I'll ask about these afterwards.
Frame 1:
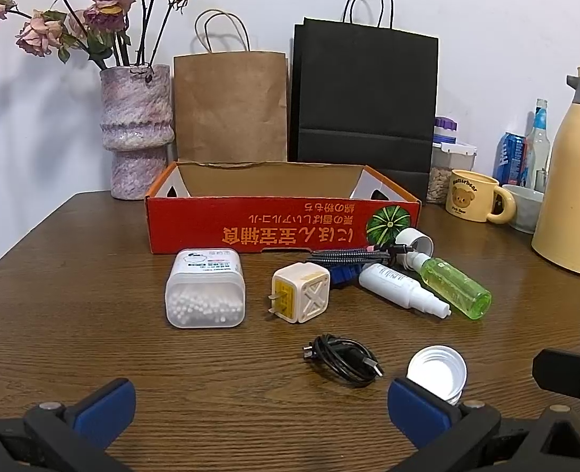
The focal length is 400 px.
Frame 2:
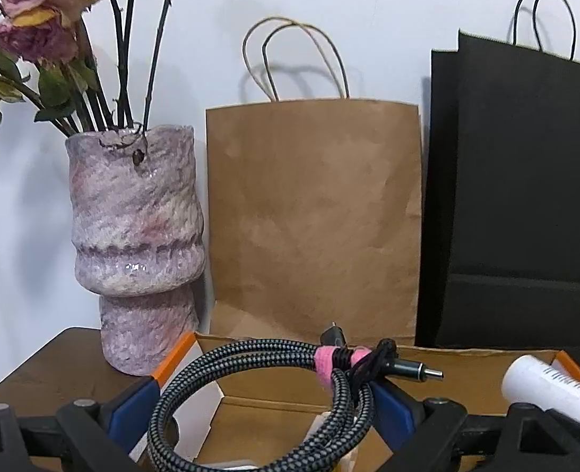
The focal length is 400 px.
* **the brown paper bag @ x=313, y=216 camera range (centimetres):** 35
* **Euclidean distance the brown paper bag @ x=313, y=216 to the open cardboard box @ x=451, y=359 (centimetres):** 17
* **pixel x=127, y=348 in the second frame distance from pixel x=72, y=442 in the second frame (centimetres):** 31
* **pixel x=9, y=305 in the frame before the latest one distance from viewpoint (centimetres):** 32
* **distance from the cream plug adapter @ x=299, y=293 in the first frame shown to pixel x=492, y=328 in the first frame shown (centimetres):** 20
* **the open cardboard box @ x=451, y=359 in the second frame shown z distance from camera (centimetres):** 29
